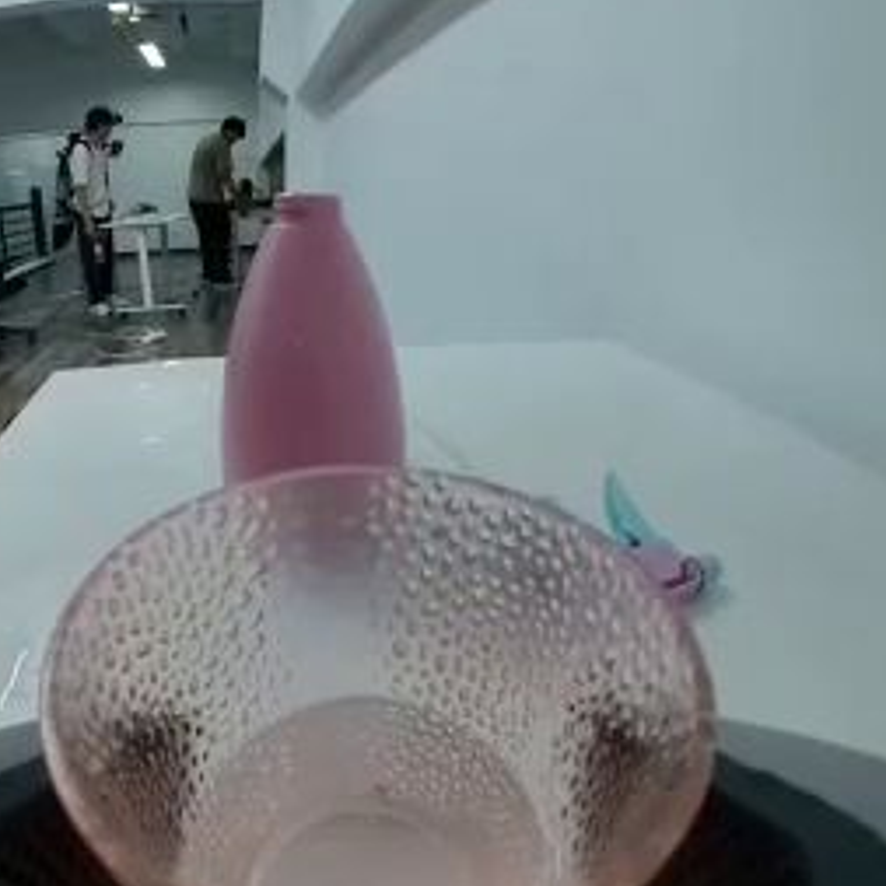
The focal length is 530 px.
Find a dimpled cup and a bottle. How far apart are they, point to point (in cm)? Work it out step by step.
Dimpled cup: pixel (379, 737), depth ≈ 9.8 cm
Bottle: pixel (309, 393), depth ≈ 20.0 cm
Offset across the image ≈ 8.4 cm
Depth offset = 20.0 − 9.8 = 10.2 cm
Total distance = √(offset across the image² + depth offset²) = √(8.4² + 10.2²) = 13.2 cm
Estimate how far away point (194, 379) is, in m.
0.446
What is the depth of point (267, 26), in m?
2.553
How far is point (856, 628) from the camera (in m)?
0.187
